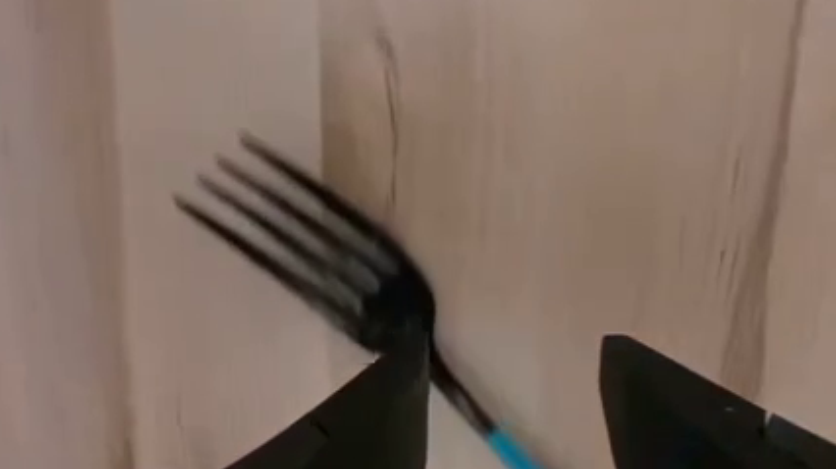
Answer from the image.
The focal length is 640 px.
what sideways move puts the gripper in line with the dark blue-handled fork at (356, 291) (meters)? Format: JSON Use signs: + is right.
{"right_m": -0.03}

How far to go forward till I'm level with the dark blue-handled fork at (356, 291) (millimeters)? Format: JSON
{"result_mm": 23}

